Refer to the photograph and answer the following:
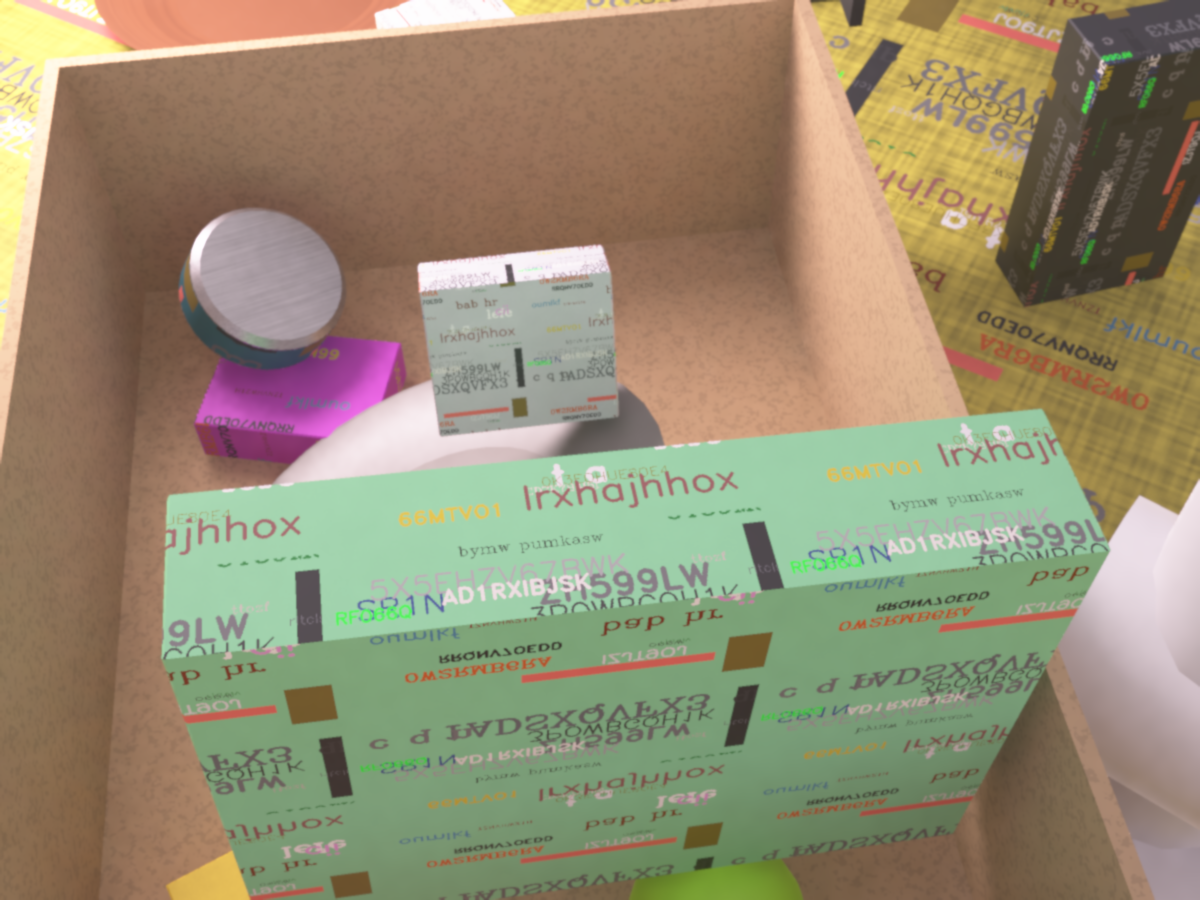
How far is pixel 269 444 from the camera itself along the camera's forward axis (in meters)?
0.761

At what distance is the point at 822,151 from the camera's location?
0.732m

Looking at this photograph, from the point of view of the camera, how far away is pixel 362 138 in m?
0.785

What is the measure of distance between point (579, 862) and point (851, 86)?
2.060 feet

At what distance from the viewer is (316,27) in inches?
39.79

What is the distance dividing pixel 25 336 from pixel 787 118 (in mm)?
426

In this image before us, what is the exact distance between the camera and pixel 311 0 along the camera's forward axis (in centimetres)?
103.0

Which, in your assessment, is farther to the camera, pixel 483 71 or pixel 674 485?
pixel 483 71

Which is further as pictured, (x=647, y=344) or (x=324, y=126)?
(x=647, y=344)

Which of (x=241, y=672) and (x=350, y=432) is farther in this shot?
(x=350, y=432)

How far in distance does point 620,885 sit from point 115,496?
0.330 meters

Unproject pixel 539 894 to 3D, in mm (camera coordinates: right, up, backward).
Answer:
(-27, -199, -628)

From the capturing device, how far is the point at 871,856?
25.08 inches

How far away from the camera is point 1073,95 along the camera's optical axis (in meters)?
0.738

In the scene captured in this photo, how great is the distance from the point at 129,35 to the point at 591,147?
14.94 inches

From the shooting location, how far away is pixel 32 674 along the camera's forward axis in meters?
0.576

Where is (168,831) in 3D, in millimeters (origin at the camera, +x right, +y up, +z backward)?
(-199, -176, -647)

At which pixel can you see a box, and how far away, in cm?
[296,399], 76.5 cm
